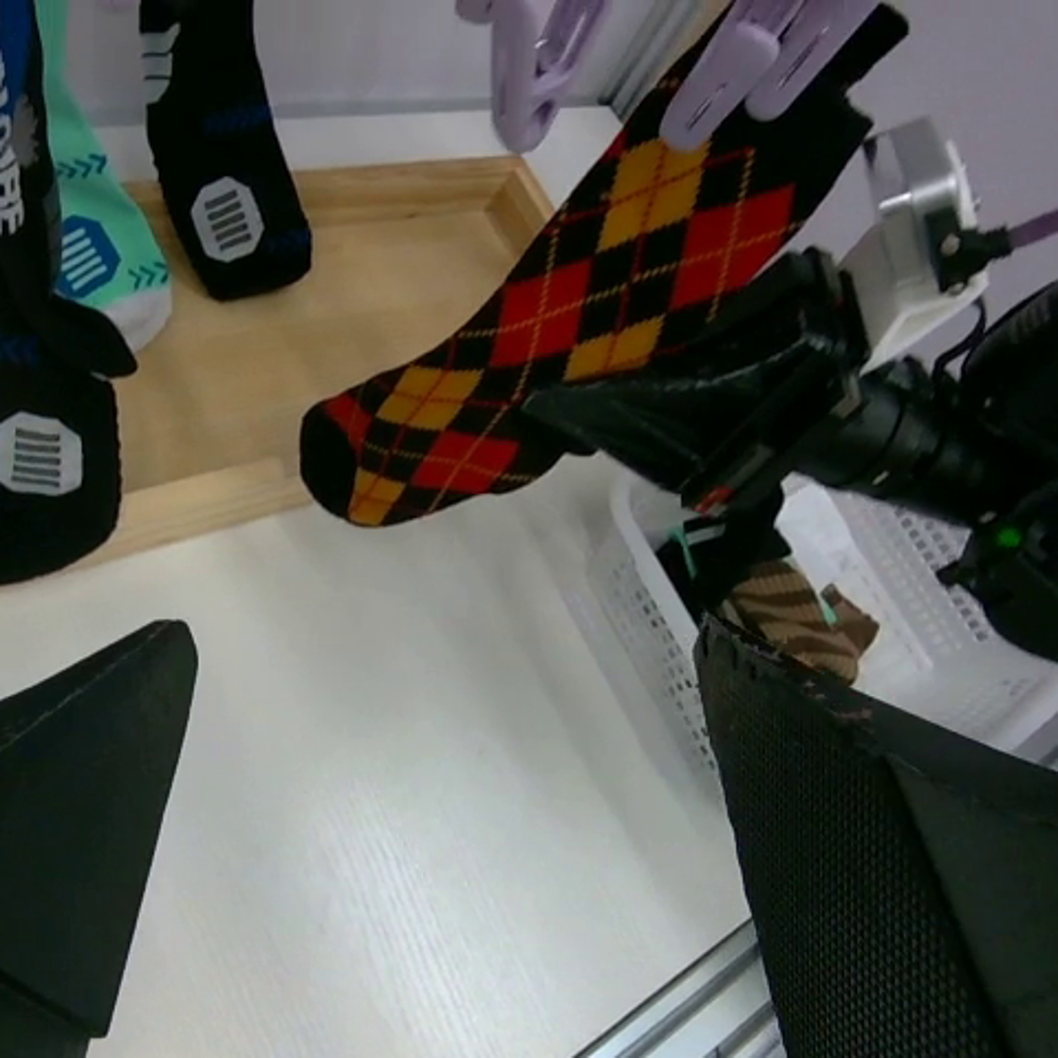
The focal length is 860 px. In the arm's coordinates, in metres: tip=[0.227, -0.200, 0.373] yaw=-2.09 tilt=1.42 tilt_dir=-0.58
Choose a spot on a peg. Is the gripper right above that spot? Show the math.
Peg: at (792, 42)
Going straight down, the gripper lands at: (187, 901)
Gap right in the image ≈ 0.102 m
Gap up in the image ≈ 0.196 m
Image right, in the arm's axes = (cos(yaw), sin(yaw)) = (cos(-2.09), sin(-2.09)) = (-0.496, -0.868)
Image up, in the arm's axes = (-sin(yaw), cos(yaw)) = (0.868, -0.496)
Move = gap right × image right + gap up × image up = 0.102 × (-0.496, -0.868) + 0.196 × (0.868, -0.496) = (0.120, -0.186) m
Goal = tip + move = (0.227, -0.200) + (0.120, -0.186) = (0.347, -0.386) m
Distance to move = √(0.120² + (-0.186)²) = 0.221 m
Lined up (within 0.02 m)? 0.221 ≥ 0.02, so no
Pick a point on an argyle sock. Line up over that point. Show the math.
Argyle sock: at (574, 331)
Going straight down, the gripper lands at: (187, 901)
Gap right in the image ≈ 0.101 m
Gap up in the image ≈ 0.198 m
Image right, in the arm's axes = (cos(yaw), sin(yaw)) = (cos(-2.09), sin(-2.09)) = (-0.496, -0.868)
Image up, in the arm's axes = (-sin(yaw), cos(yaw)) = (0.868, -0.496)
Move = gap right × image right + gap up × image up = 0.101 × (-0.496, -0.868) + 0.198 × (0.868, -0.496) = (0.122, -0.186) m
Goal = tip + move = (0.227, -0.200) + (0.122, -0.186) = (0.349, -0.386) m
Distance to move = √(0.122² + (-0.186)²) = 0.222 m
Lined up to begin with (within 0.02 m)? 0.222 ≥ 0.02, so no
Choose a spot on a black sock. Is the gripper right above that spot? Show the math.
Black sock: at (34, 422)
Going straight down, the gripper lands at: (187, 901)
Gap right in the image ≈ -0.121 m
Gap up in the image ≈ 0.221 m
Image right, in the arm's axes = (cos(yaw), sin(yaw)) = (cos(-2.09), sin(-2.09)) = (-0.496, -0.868)
Image up, in the arm's axes = (-sin(yaw), cos(yaw)) = (0.868, -0.496)
Move = gap right × image right + gap up × image up = -0.121 × (-0.496, -0.868) + 0.221 × (0.868, -0.496) = (0.252, -0.005) m
Goal = tip + move = (0.227, -0.200) + (0.252, -0.005) = (0.479, -0.205) m
Distance to move = √(0.252² + (-0.005)²) = 0.252 m
Lined up (within 0.02 m)? 0.252 ≥ 0.02, so no
